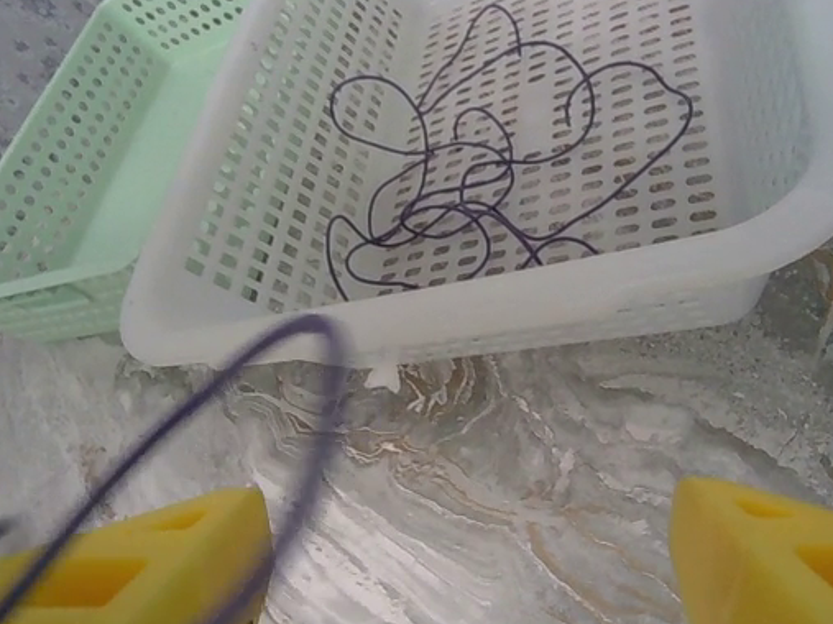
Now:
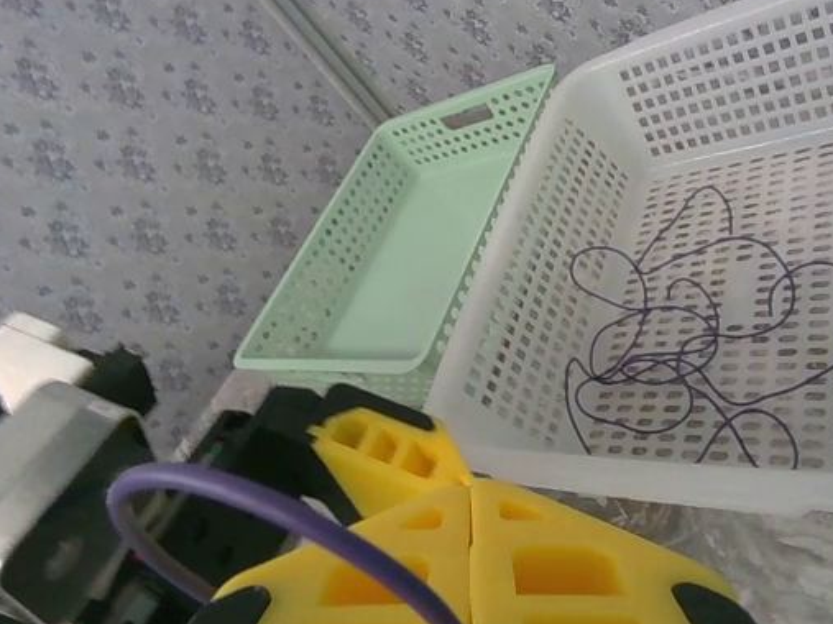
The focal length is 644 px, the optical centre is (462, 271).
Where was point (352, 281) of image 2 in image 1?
[91, 192]
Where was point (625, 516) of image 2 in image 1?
[421, 398]
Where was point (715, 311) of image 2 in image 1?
[509, 141]
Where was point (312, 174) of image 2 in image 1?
[36, 80]
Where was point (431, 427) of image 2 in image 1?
moved
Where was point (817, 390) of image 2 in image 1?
[627, 204]
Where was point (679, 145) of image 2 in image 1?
out of view
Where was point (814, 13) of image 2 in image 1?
out of view
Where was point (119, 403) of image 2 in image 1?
moved
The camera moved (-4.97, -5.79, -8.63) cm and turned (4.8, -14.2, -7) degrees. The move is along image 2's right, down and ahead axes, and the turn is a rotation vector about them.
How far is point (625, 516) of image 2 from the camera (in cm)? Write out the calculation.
Same point in image 1: (421, 398)
Lens distortion: small
Corrected for the turn = (421, 398) rotated by (-4.8, 14.2, 7) degrees = (563, 461)
Shift in x = 563 − 625 = -62 px
Pixels from centre = 563 − 462 = 101 px
Depth = (focal length × move right − pixels from centre × move ahead) ÷ shift = (644 × (-4.97) − 101 × (-8.63)) ÷ (-62) = (-3200.68 − (-871.63)) ÷ (-62) = -2329.05 ÷ (-62) = 37.6 cm
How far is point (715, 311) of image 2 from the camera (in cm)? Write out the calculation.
Same point in image 1: (509, 141)
Lens distortion: small
Corrected for the turn = (509, 141) rotated by (-4.8, 14.2, 7) degrees = (687, 208)
Shift in y = 208 − 311 = -103 px
Pixels from centre = 208 − 271 = -63 px
Depth = (focal length × move down − pixels from centre × move ahead) ÷ shift = (644 × (-5.79) − (-63) × (-8.63)) ÷ (-103) = (-3728.76 − 543.69) ÷ (-103) = -4272.45 ÷ (-103) = 41.5 cm
